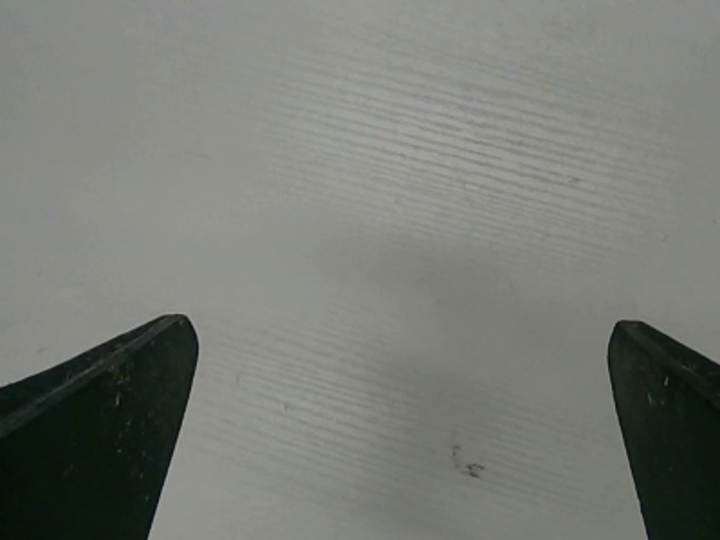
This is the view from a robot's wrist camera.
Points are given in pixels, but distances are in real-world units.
> Any idea how far the spot at (549, 266) is from the spot at (255, 470)?
The distance is about 15.3 centimetres.
> Along the viewing direction, how far away is the spot at (123, 257)?
It's 31.3 centimetres away.
> what depth is the spot at (609, 311) at
Around 28.5 centimetres.
> So how far is the spot at (692, 24) from the spot at (92, 13)?
About 25.2 centimetres, straight-line.
> Estimate the camera's range to the spot at (255, 470).
It's 31.1 centimetres away.
> please estimate depth for the spot at (195, 116)
30.4 centimetres, roughly.
